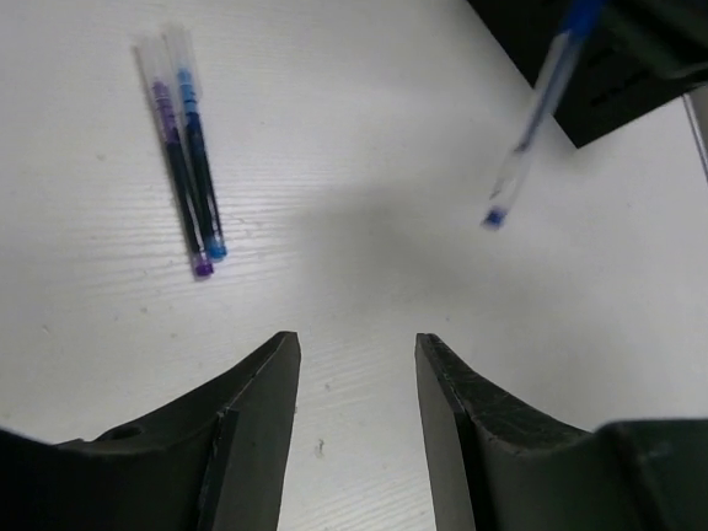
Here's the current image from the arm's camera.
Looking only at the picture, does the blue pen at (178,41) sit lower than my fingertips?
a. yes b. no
b.
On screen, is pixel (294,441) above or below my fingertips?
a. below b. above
a.
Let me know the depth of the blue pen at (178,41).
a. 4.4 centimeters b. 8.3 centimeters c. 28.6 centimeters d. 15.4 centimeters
c.
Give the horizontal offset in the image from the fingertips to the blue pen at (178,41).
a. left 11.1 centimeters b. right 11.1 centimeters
a.
